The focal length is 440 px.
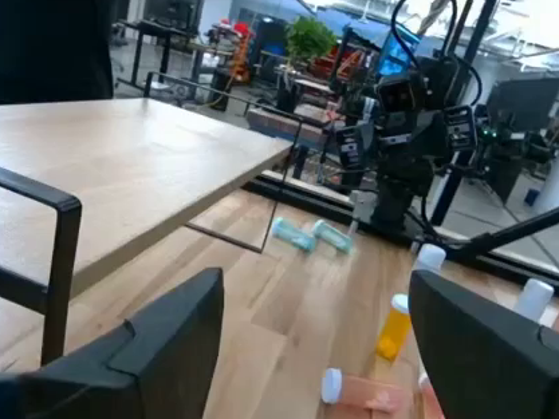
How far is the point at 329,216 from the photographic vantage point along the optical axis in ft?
2.513

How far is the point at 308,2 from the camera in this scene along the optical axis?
410.1cm

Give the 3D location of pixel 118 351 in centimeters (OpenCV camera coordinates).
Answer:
(-2.4, 2.1, 6.4)

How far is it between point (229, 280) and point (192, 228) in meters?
0.126

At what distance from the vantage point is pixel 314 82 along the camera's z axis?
220.2 centimetres

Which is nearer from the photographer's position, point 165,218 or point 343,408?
point 165,218

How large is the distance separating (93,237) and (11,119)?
0.580ft

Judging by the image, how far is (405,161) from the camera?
2.260 ft

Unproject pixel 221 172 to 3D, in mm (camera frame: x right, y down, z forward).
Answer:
(-44, -28, 329)

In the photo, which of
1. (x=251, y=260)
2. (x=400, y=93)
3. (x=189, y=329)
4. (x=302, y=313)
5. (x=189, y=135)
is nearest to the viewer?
(x=189, y=329)

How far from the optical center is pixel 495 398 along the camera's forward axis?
7.2cm

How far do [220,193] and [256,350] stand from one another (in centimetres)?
15.7

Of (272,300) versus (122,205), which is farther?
(272,300)

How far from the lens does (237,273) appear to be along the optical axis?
0.495 meters

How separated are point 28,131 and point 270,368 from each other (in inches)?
10.05

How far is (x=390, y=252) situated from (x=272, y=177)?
0.944 feet

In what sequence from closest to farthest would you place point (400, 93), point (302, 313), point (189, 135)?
1. point (189, 135)
2. point (302, 313)
3. point (400, 93)

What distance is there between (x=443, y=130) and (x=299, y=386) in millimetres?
404

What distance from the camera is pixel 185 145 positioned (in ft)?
1.227

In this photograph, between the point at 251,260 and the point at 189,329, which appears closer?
the point at 189,329

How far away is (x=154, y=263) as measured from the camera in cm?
46.9

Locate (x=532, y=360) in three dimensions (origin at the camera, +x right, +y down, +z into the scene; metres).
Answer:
(0.038, 0.023, 0.063)

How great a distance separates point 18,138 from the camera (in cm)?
27.5
